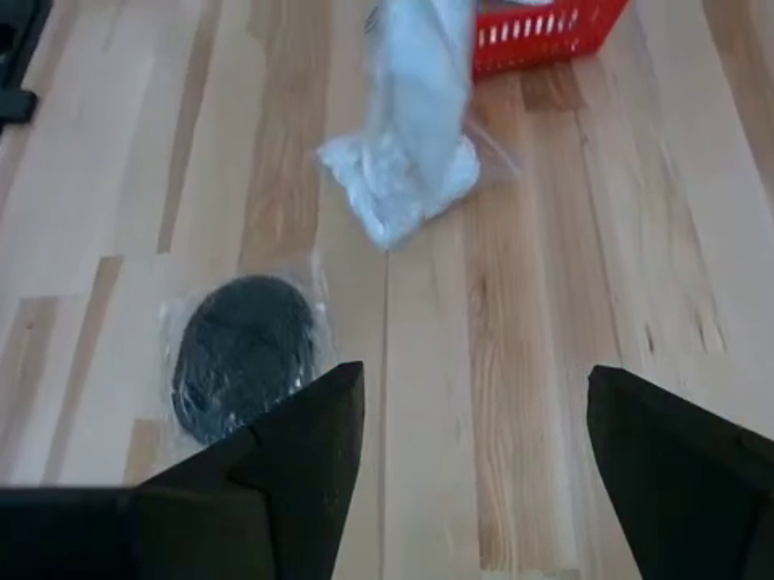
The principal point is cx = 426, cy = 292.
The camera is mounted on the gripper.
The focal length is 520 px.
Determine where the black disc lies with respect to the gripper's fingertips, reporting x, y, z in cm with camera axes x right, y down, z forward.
(-10.6, 1.9, 16.6)

